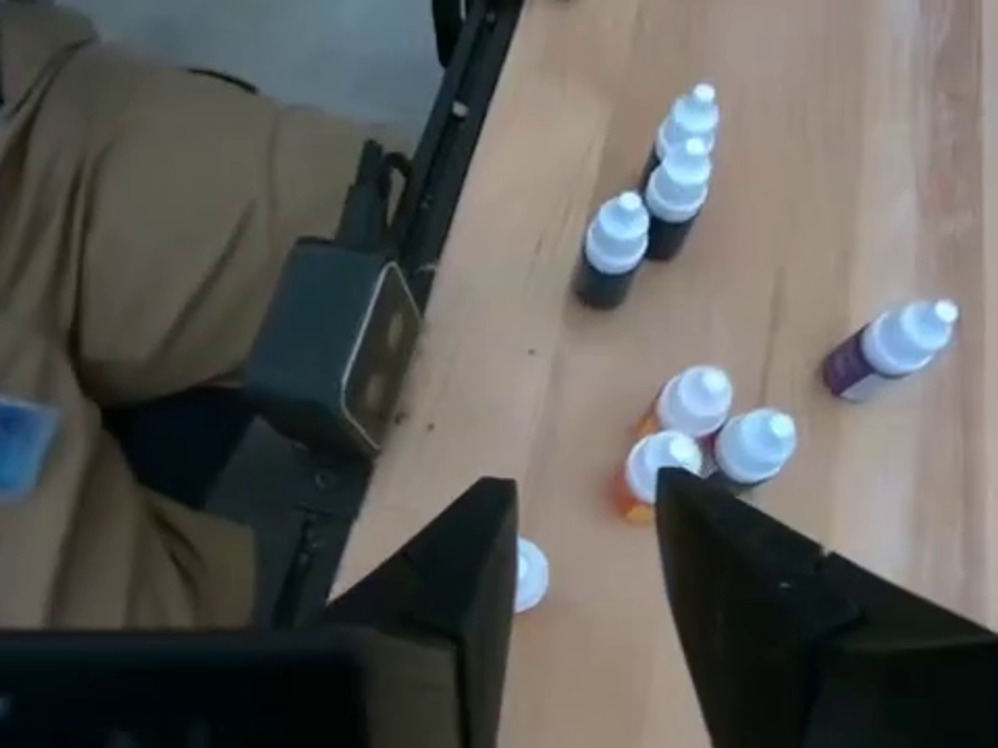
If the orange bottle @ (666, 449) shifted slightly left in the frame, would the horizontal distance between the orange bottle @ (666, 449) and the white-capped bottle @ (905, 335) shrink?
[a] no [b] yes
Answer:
a
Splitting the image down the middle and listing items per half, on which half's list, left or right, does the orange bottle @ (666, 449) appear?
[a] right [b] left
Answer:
a
